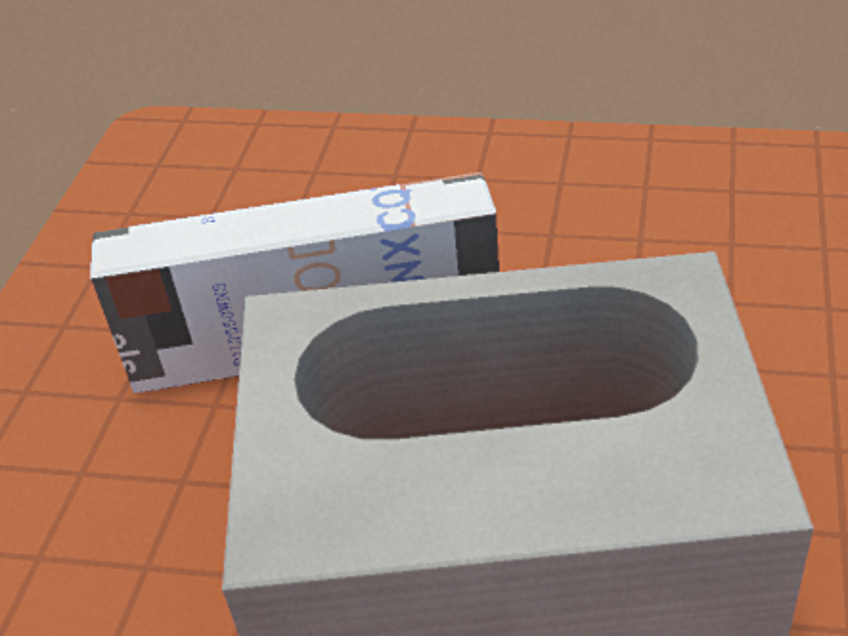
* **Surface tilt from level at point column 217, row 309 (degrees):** 90°
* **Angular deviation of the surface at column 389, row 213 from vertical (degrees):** 89°
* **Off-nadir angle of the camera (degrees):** 49°
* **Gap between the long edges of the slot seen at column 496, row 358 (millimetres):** 32 millimeters
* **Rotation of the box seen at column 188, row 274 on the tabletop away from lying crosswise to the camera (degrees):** 9°
